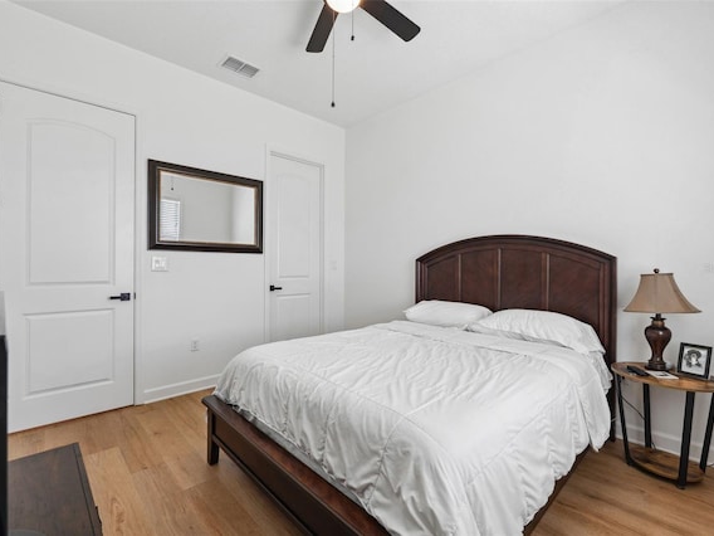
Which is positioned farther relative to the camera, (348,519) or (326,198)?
(326,198)

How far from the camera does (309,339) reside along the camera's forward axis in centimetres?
230

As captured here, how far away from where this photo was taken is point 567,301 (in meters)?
2.57

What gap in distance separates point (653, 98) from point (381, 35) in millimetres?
1787

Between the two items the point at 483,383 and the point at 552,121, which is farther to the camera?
the point at 552,121

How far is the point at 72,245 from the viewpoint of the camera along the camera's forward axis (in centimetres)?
251

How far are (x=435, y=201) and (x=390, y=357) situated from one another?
6.36ft

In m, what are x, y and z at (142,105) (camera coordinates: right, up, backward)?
(-1.67, 1.27, -2.81)

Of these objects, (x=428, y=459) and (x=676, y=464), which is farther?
(x=676, y=464)

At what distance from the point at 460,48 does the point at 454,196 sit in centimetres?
115

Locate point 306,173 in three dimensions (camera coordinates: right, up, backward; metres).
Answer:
(-0.57, 1.05, -4.05)

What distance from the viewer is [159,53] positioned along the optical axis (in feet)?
9.25

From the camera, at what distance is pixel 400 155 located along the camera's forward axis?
147 inches

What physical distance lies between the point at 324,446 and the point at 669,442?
2208mm

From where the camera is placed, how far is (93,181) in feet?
8.49

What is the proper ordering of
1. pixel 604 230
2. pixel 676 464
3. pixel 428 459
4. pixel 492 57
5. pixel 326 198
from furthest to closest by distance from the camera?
pixel 326 198 → pixel 492 57 → pixel 604 230 → pixel 676 464 → pixel 428 459

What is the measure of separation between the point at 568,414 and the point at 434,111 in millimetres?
2782

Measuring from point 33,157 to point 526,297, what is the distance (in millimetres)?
3533

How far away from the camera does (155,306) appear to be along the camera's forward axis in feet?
9.44

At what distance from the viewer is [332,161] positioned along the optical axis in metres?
4.23

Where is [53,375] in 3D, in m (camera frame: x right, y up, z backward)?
(-2.08, -0.73, -2.45)

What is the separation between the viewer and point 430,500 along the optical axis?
1.04m

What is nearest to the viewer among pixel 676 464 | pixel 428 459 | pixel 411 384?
pixel 428 459
